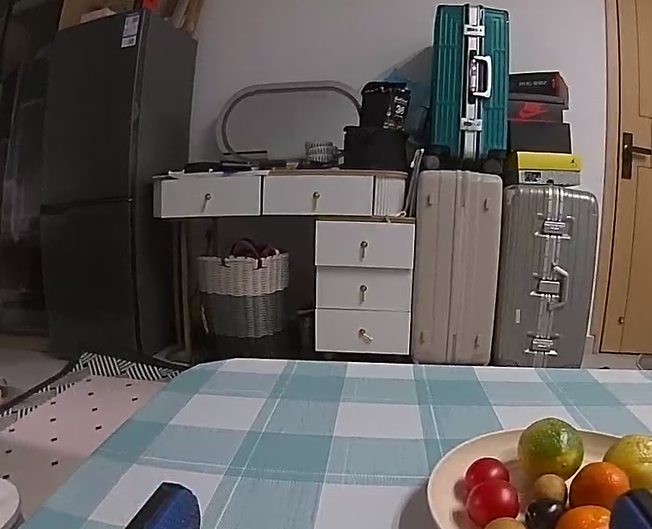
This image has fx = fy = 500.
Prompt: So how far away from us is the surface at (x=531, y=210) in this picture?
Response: 1850 millimetres.

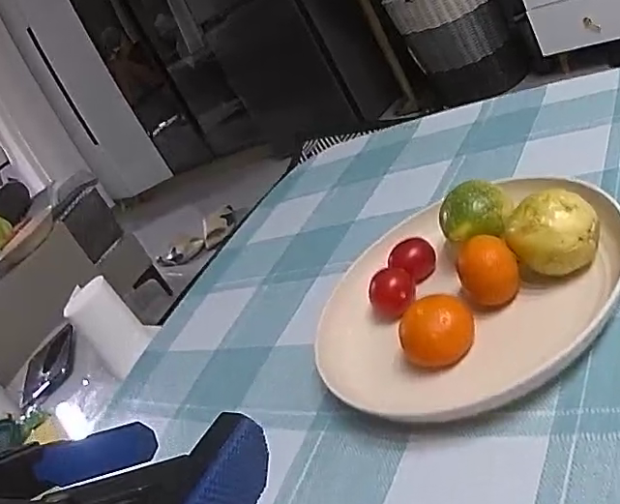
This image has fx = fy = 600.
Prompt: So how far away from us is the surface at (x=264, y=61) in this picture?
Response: 2352 millimetres.

